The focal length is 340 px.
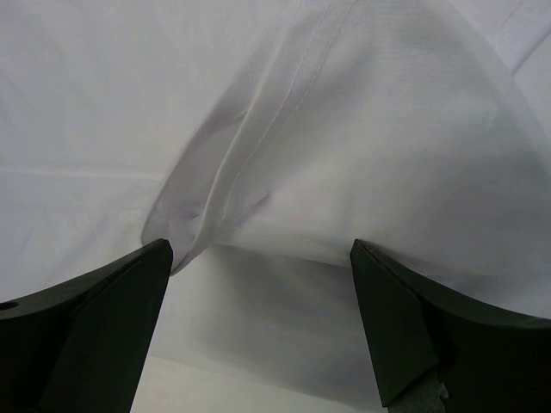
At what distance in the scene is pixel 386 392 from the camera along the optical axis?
0.106m

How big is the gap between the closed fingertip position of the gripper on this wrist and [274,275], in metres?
0.023

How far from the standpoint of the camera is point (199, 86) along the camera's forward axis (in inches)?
6.25

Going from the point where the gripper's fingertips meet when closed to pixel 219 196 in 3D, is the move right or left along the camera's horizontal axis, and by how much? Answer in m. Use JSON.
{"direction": "left", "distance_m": 0.020}

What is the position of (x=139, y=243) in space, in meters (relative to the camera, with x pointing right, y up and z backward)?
(-0.081, -0.019, -0.199)

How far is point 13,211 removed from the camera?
0.242 metres

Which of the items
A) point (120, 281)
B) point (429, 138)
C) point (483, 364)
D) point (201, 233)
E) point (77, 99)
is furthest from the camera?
point (77, 99)

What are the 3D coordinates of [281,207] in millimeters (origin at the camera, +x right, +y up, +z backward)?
(2, 2, -152)

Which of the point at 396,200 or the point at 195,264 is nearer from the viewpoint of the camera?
the point at 396,200

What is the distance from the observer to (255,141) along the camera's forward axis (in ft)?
0.491

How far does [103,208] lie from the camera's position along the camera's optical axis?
204 mm

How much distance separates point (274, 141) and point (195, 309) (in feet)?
0.354

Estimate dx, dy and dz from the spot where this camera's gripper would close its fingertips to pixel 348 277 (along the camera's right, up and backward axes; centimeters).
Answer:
(3.9, -1.3, -0.2)

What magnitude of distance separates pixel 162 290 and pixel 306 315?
0.227 feet

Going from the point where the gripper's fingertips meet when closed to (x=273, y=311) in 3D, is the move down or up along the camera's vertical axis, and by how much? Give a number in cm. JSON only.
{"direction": "down", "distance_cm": 3.4}

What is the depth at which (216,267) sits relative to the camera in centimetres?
17.8

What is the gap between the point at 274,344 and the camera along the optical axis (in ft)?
0.579

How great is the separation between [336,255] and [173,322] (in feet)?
0.378

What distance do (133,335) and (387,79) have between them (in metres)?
0.128

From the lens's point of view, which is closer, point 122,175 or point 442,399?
point 442,399

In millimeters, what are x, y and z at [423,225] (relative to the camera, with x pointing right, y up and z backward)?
(58, -6, -131)

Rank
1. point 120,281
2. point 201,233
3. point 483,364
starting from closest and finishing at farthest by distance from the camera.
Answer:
point 483,364 → point 120,281 → point 201,233

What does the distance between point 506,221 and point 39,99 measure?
0.828 ft

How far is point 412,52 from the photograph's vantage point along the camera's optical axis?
0.121 metres

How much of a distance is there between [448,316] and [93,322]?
0.278 feet

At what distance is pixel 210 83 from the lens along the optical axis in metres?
0.156

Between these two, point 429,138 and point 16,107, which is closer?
point 429,138
